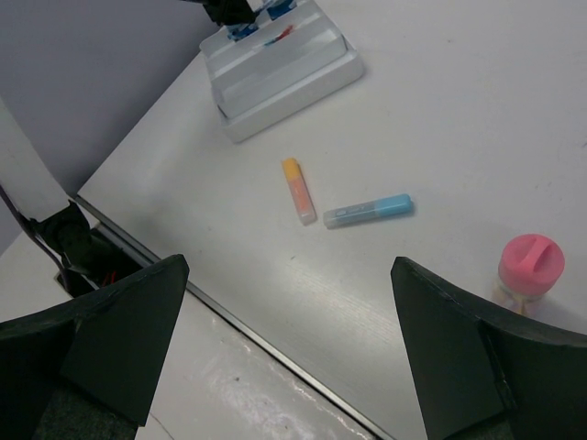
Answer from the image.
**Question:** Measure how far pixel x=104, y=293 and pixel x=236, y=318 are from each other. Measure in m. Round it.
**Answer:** roughly 0.40 meters

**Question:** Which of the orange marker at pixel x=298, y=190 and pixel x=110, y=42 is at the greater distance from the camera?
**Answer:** pixel x=110, y=42

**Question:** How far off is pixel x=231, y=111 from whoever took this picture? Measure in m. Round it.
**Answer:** roughly 0.68 meters

